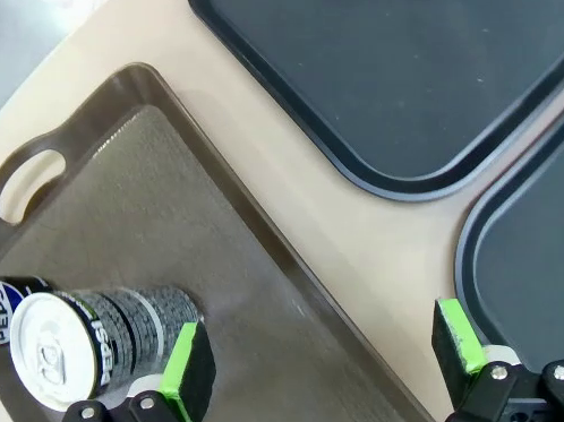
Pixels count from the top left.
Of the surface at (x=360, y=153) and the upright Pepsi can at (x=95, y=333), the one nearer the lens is the upright Pepsi can at (x=95, y=333).
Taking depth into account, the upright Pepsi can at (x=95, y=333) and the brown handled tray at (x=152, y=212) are 13.0cm apart.
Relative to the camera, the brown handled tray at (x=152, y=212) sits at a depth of 27.0cm.
